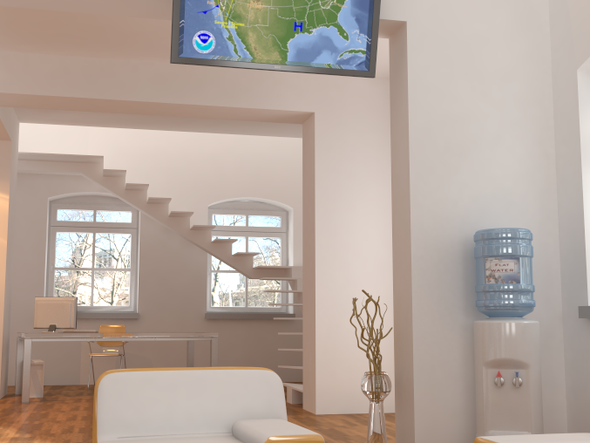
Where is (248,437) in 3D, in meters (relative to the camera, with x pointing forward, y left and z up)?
(3.34, 0.20, -0.93)

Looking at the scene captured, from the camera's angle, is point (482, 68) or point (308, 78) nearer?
point (482, 68)

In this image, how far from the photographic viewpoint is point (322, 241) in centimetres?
768

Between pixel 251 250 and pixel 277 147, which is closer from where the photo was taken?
pixel 277 147

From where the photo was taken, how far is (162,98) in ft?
24.5

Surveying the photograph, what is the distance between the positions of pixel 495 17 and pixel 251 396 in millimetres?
3435

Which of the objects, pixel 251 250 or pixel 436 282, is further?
pixel 251 250

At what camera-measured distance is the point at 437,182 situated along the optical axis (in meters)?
5.38

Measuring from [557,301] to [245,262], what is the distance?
5889 millimetres

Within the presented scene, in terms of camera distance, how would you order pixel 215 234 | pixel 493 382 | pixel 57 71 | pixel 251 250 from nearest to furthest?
pixel 493 382, pixel 57 71, pixel 215 234, pixel 251 250

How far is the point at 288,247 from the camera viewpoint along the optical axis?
12.0 metres

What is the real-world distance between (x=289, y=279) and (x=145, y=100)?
365 centimetres

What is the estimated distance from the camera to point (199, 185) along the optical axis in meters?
11.5

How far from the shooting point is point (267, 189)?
11702 millimetres

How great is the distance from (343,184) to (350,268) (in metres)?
0.85

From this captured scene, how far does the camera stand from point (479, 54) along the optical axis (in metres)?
5.58

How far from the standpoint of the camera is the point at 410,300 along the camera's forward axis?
17.2 feet

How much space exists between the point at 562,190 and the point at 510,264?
915 mm

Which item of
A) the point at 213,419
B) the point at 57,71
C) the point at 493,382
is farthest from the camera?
the point at 57,71

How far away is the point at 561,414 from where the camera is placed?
5385 mm

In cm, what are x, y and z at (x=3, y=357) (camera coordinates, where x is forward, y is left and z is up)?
(892, 339, -158)

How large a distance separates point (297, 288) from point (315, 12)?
551cm

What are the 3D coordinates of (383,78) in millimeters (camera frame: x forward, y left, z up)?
(8057, -912, 1480)
